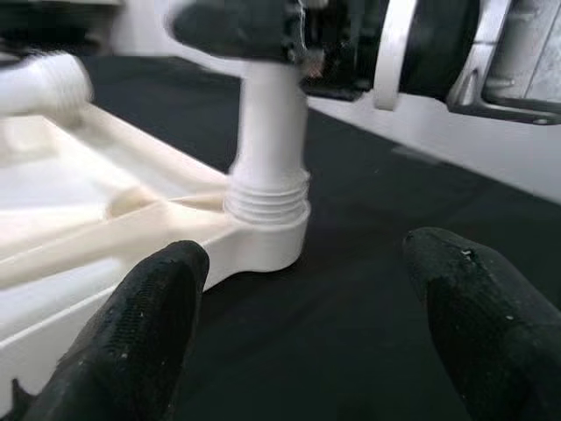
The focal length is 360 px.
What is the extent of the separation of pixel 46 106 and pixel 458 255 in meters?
0.37

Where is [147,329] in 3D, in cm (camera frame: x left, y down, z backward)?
(2.5, 2.2, -6.5)

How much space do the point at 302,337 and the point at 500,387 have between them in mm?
127

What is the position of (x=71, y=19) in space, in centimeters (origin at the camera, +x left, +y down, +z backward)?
(56.6, -50.9, -94.6)

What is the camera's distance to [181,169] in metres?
0.28

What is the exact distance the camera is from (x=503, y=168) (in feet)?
1.28

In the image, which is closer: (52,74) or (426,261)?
(426,261)

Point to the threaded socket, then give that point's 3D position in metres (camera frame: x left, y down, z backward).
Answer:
(267,198), at (0.009, -0.007, -0.204)

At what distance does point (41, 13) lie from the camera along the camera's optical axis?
90.2cm

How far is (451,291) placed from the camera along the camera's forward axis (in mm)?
74

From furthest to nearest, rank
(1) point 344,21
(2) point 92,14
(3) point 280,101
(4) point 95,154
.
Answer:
1. (2) point 92,14
2. (4) point 95,154
3. (3) point 280,101
4. (1) point 344,21

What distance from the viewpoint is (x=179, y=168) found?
287 millimetres

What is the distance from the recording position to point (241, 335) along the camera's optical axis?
17.8 centimetres

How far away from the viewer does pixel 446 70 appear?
0.13 metres

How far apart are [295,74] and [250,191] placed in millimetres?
69

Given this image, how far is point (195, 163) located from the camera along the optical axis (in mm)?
267

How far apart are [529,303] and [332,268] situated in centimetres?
16.6

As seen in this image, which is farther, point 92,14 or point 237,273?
point 92,14
